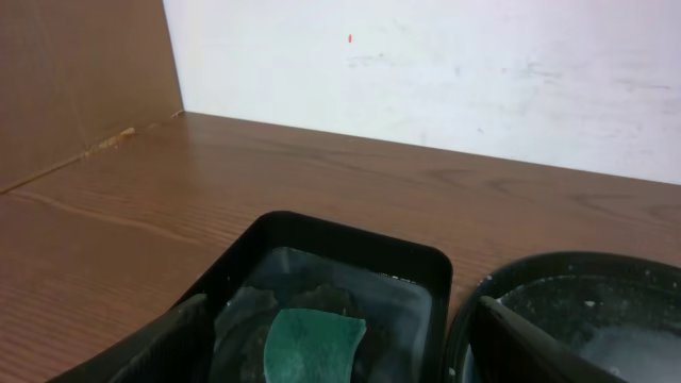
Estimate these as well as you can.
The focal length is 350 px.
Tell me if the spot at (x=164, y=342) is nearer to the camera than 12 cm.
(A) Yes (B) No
(A) Yes
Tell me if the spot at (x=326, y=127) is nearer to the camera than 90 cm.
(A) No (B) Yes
(B) Yes
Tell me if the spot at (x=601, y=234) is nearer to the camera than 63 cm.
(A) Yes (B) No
(A) Yes
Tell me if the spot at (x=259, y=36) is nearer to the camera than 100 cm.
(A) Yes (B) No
(A) Yes
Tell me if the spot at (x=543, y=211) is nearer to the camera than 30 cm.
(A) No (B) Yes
(A) No
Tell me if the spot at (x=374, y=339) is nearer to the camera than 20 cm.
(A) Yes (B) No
(B) No
